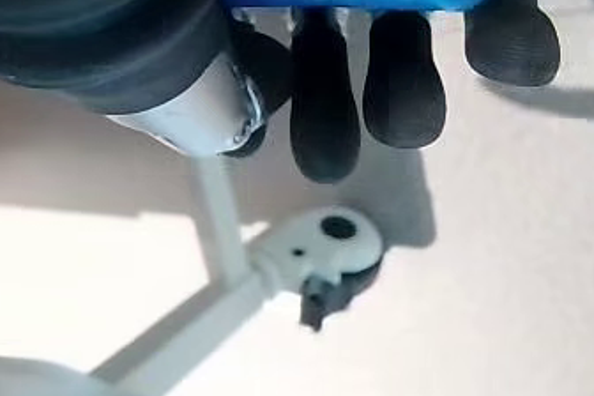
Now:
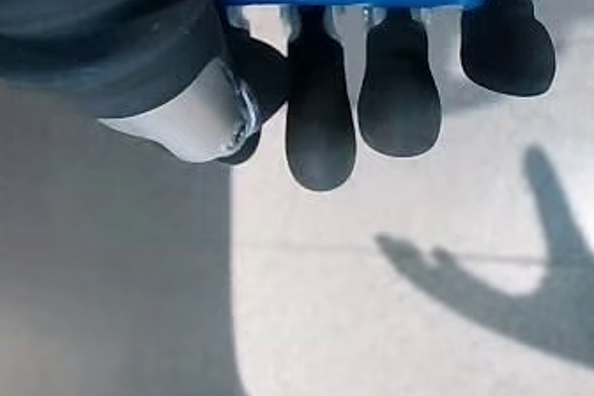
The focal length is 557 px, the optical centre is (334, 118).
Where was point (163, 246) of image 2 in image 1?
hidden
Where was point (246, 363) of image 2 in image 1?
hidden
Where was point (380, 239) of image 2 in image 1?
hidden
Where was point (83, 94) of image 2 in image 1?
on the gripper
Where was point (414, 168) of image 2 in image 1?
out of view
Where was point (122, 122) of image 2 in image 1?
on the gripper
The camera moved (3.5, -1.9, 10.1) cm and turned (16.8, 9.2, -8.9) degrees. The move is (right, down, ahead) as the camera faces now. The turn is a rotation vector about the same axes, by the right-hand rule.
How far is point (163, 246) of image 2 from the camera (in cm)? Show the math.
Match in image 1: hidden, so can't triangulate
Estimated depth ≈ 41.8 cm
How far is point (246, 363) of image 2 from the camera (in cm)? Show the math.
Match in image 1: hidden, so can't triangulate
Estimated depth ≈ 38.9 cm
